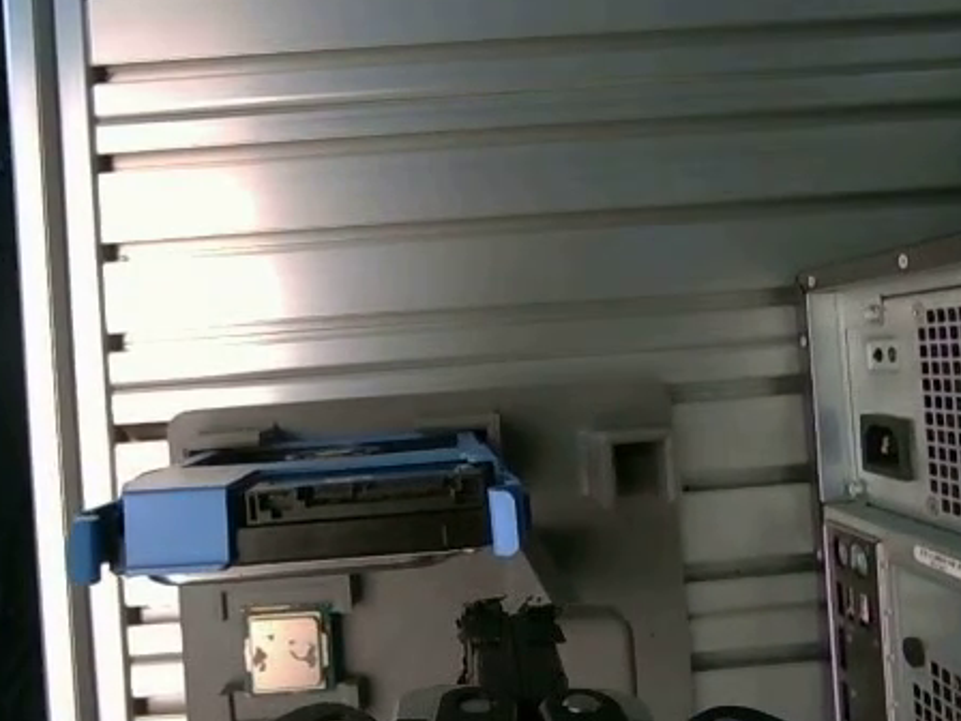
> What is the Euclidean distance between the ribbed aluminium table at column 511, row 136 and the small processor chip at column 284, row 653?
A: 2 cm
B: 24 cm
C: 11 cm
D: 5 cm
B
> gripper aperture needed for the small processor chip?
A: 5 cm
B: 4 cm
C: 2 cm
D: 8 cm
B
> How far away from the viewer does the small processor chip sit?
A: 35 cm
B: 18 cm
A
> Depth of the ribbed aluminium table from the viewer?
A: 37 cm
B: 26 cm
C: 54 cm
A
